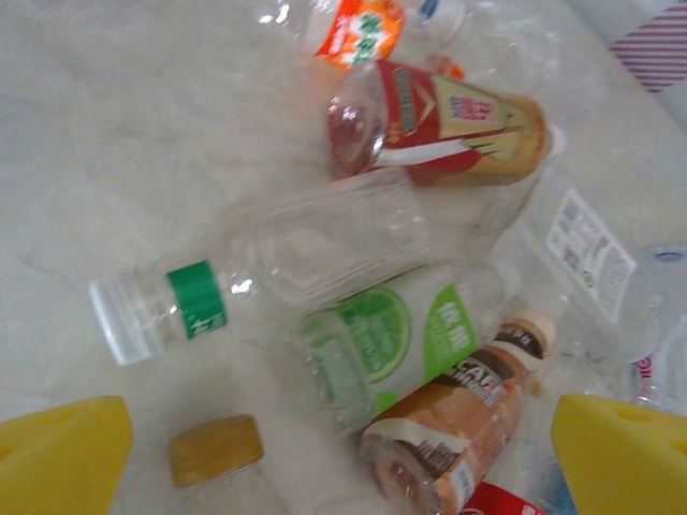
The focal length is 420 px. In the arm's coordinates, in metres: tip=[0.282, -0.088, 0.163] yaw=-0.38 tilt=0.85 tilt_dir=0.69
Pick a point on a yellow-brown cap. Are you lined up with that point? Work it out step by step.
Yellow-brown cap: at (216, 452)
Going straight down, the gripper lands at: (203, 394)
Error right in the image: about -0.001 m
Error up in the image: about -0.022 m
Image right, in the arm's axes = (cos(yaw), sin(yaw)) = (cos(-0.38), sin(-0.38)) = (0.929, -0.371)
Image up, in the arm's axes = (-sin(yaw), cos(yaw)) = (0.371, 0.929)
Move = error right * image right + error up * image up = -0.001 * (0.929, -0.371) + (-0.022) * (0.371, 0.929) = (-0.009, -0.020) m
Goal = tip + move = (0.282, -0.088) + (-0.009, -0.020) = (0.273, -0.108) m
Length of the move = sqrt((-0.009)^2 + (-0.020)^2) = 0.022 m
Lined up (within 0.02 m)? 0.022 >= 0.02, so no
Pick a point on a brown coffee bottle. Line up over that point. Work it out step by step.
Brown coffee bottle: at (462, 420)
Going straight down, the gripper lands at: (203, 394)
Error right in the image: about 0.118 m
Error up in the image: about -0.014 m
Image right, in the arm's axes = (cos(yaw), sin(yaw)) = (cos(-0.38), sin(-0.38)) = (0.929, -0.371)
Image up, in the arm's axes = (-sin(yaw), cos(yaw)) = (0.371, 0.929)
Move = error right * image right + error up * image up = 0.118 * (0.929, -0.371) + (-0.014) * (0.371, 0.929) = (0.104, -0.057) m
Goal = tip + move = (0.282, -0.088) + (0.104, -0.057) = (0.386, -0.145) m
Length of the move = sqrt(0.104^2 + (-0.057)^2) = 0.119 m
Lined up to begin with (within 0.02 m)? 0.119 >= 0.02, so no
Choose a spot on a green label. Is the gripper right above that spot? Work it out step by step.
Green label: at (376, 343)
Going straight down, the gripper lands at: (203, 394)
Error right in the image: about 0.067 m
Error up in the image: about 0.024 m
Image right, in the arm's axes = (cos(yaw), sin(yaw)) = (cos(-0.38), sin(-0.38)) = (0.929, -0.371)
Image up, in the arm's axes = (-sin(yaw), cos(yaw)) = (0.371, 0.929)
Move = error right * image right + error up * image up = 0.067 * (0.929, -0.371) + 0.024 * (0.371, 0.929) = (0.071, -0.003) m
Goal = tip + move = (0.282, -0.088) + (0.071, -0.003) = (0.353, -0.091) m
Length of the move = sqrt(0.071^2 + (-0.003)^2) = 0.071 m
Lined up (within 0.02 m)? 0.071 >= 0.02, so no
